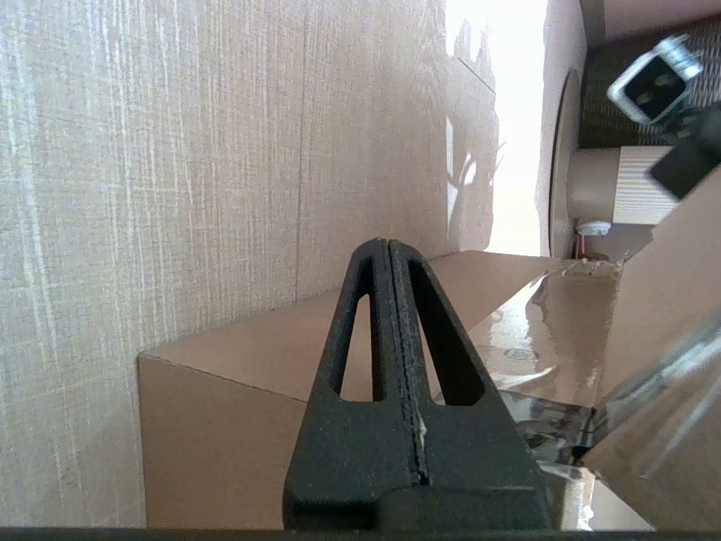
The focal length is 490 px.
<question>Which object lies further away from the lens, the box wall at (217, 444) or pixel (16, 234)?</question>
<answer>the box wall at (217, 444)</answer>
